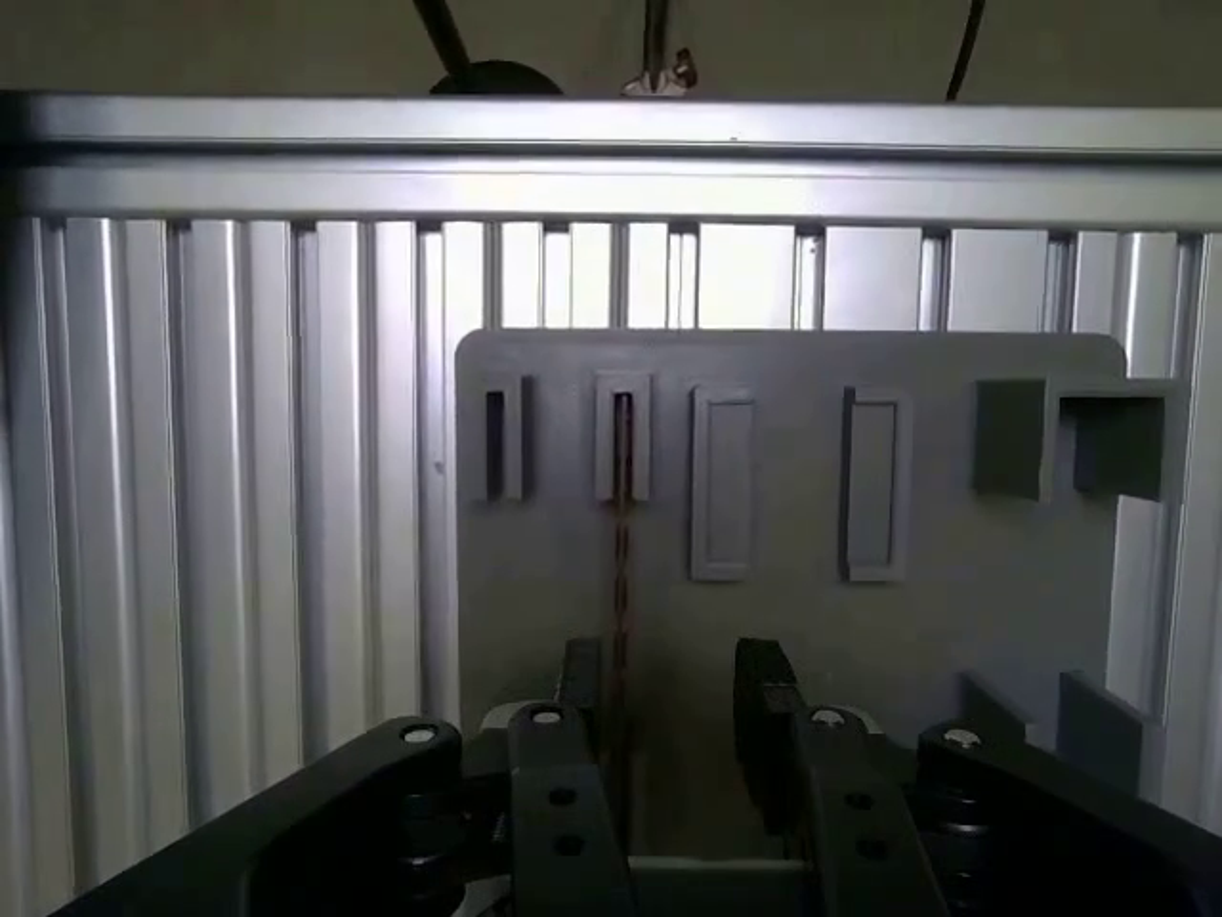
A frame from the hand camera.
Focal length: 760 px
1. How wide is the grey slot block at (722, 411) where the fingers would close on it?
1.8 centimeters.
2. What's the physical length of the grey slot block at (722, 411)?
5.8 centimeters.
